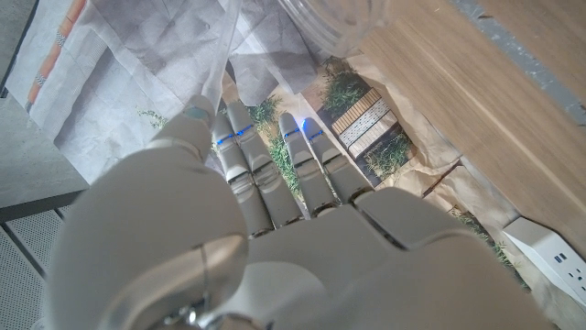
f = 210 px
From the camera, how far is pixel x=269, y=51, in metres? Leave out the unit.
0.520
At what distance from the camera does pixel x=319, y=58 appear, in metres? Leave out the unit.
0.473
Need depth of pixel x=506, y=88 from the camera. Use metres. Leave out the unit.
0.221
